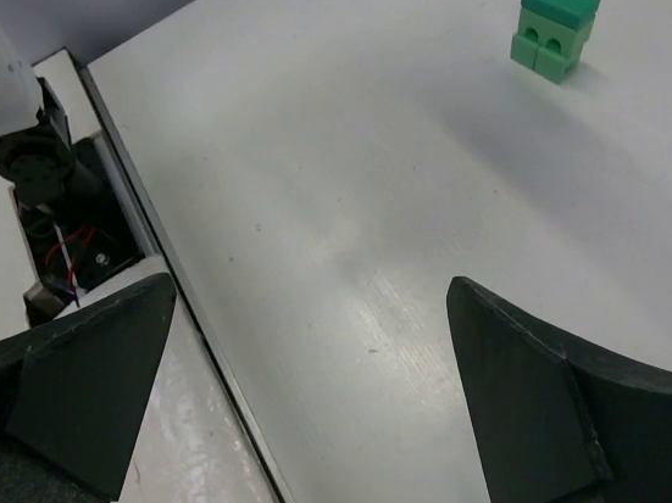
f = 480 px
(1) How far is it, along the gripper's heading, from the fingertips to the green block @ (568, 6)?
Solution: 33.2 centimetres
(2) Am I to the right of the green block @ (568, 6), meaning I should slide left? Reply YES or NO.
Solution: NO
